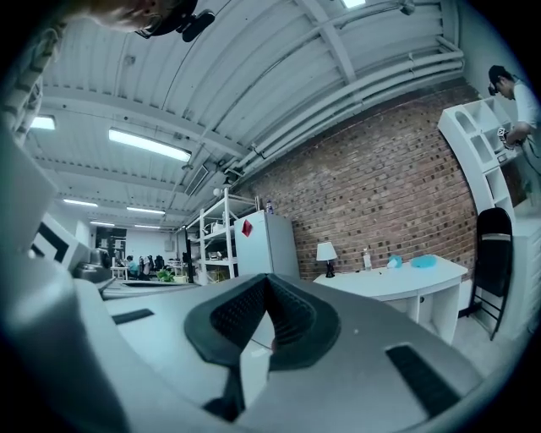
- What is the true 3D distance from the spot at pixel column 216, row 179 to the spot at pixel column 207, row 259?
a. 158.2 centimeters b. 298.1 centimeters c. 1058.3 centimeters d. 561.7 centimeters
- a. 158.2 centimeters
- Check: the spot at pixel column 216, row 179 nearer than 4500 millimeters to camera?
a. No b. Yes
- b. Yes
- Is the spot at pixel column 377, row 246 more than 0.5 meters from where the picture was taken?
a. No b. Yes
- b. Yes
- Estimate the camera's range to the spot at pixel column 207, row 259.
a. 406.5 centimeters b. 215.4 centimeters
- b. 215.4 centimeters
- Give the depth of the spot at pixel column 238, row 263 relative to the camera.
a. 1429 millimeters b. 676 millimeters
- a. 1429 millimeters
